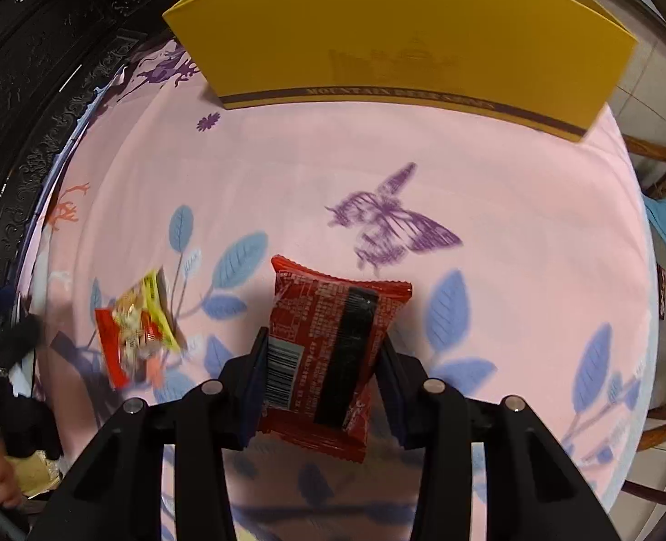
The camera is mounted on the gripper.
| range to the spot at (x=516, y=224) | 147mm. |
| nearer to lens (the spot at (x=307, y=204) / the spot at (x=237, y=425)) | The spot at (x=237, y=425). |
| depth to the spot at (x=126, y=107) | 295mm. |
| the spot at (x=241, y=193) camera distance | 191mm. |
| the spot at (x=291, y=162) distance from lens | 190mm. |
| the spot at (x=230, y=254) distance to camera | 178mm. |
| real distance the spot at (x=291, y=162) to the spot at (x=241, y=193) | 43mm. |
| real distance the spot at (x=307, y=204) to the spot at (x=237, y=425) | 142mm. |
